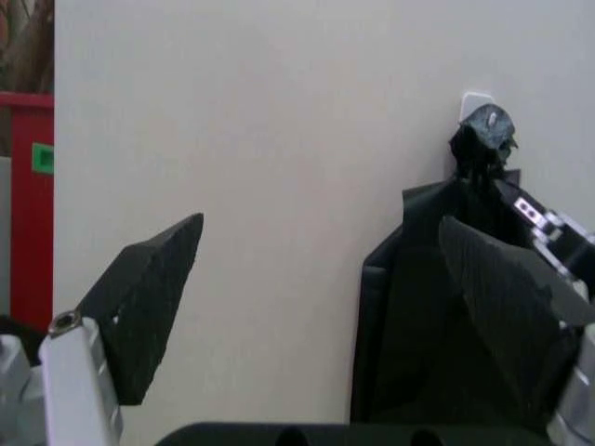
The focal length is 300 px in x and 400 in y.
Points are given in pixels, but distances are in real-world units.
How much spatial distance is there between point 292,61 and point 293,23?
0.038 meters

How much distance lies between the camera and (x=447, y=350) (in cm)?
45.0

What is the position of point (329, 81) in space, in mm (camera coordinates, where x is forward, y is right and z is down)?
(432, 49, -151)

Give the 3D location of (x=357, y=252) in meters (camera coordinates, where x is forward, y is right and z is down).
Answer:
(0.456, 0.093, 0.034)

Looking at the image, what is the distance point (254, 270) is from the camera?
0.444 m

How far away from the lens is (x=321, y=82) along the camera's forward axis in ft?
1.413

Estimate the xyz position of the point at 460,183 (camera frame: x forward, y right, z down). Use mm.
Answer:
(433, 237, -42)

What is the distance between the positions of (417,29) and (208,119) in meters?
0.315

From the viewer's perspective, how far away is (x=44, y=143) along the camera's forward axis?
54.2 cm

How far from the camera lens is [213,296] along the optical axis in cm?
44.1

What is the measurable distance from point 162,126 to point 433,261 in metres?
0.409

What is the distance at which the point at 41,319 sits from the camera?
1.795 ft

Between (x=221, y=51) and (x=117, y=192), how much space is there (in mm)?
205

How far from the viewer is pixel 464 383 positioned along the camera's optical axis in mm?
457

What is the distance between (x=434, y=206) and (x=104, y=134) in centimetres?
46.2

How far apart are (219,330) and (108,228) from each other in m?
0.189

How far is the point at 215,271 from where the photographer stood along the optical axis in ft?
1.438

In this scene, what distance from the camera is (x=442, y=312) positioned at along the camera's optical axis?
1.457 ft
